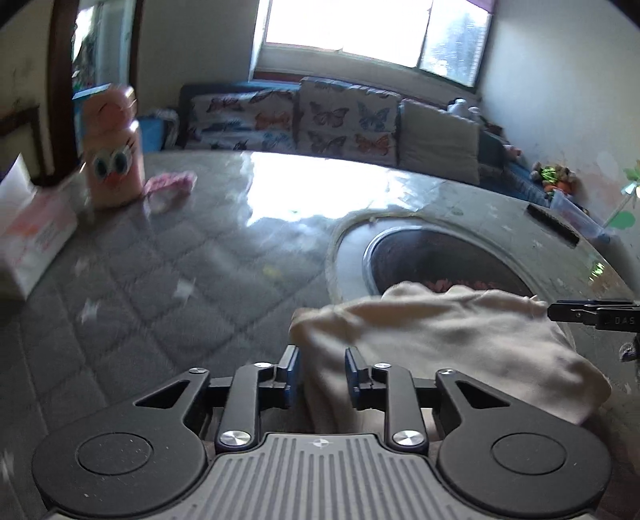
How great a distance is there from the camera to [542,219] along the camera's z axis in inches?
22.94

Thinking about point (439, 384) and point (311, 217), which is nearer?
point (439, 384)

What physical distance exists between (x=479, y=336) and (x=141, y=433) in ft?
0.786

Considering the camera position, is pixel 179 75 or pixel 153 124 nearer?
pixel 153 124

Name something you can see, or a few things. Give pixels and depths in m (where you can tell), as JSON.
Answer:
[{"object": "cream garment", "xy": [440, 336], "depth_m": 0.215}, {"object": "dark round inset", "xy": [448, 256], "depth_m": 0.356}, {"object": "small pink cloth", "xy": [168, 186], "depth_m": 0.348}, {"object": "pink cartoon bottle", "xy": [114, 152], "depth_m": 0.264}, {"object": "tissue box", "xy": [32, 236]}]

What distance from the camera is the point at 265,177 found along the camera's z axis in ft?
1.399

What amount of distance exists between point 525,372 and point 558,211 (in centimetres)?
179.1

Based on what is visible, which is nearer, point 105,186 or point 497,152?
point 105,186

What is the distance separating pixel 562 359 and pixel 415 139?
181.8 cm

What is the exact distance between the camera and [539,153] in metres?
1.699

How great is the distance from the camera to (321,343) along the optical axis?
0.177 meters

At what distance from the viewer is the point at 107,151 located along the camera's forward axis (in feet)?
0.846

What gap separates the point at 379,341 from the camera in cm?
20.1

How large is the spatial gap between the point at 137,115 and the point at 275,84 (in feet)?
2.750

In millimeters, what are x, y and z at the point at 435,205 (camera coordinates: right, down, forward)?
(188, -133, 468)

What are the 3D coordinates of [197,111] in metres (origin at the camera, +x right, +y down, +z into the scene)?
(-0.719, -0.976, 1.380)

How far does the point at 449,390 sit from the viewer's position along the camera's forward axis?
0.081 m

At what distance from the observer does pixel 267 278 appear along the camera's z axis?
0.853ft
